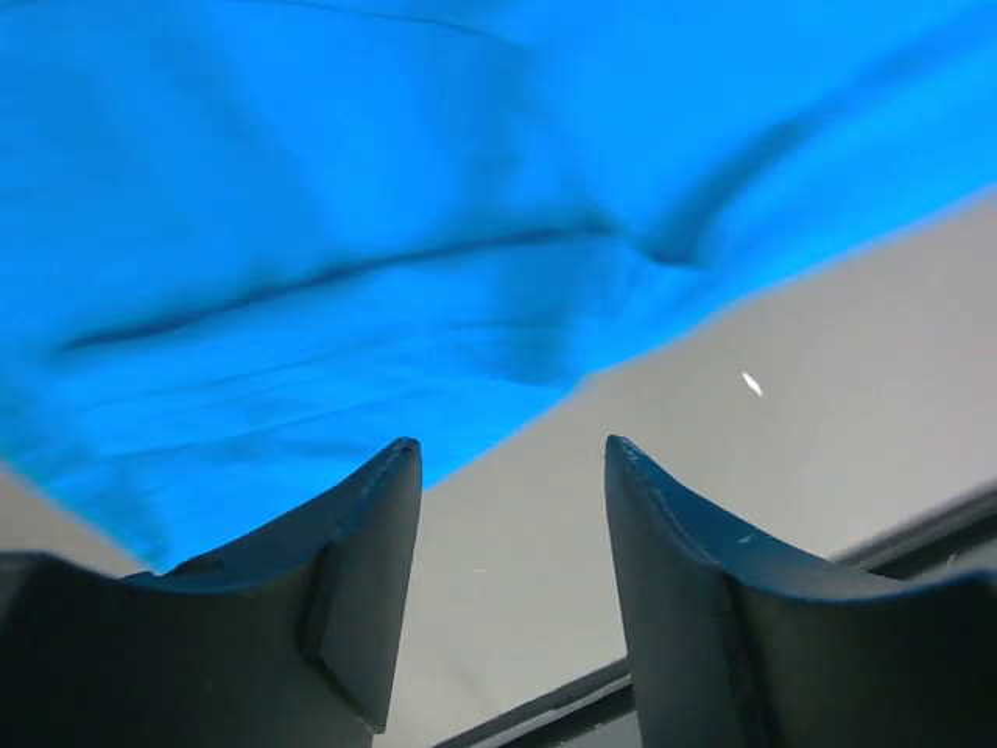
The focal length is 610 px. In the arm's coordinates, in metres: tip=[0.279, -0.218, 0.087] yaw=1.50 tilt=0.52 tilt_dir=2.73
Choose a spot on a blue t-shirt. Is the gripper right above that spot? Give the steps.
Blue t-shirt: pixel (360, 204)
Going straight down, the gripper lands at: (476, 359)
Gap right in the picture ≈ -0.034 m
Gap up in the picture ≈ 0.054 m
Picture right, in the arm's axes = (cos(yaw), sin(yaw)) = (cos(1.50), sin(1.50)) = (0.071, 0.997)
Picture up, in the arm's axes = (-sin(yaw), cos(yaw)) = (-0.997, 0.071)
Move = gap right × picture right + gap up × picture up = -0.034 × (0.071, 0.997) + 0.054 × (-0.997, 0.071) = (-0.056, -0.030) m
Target = tip + move = (0.279, -0.218) + (-0.056, -0.030) = (0.223, -0.248) m
Distance to move = √((-0.056)² + (-0.030)²) = 0.064 m
Lined up (within 0.02 m)? 0.064 ≥ 0.02, so no
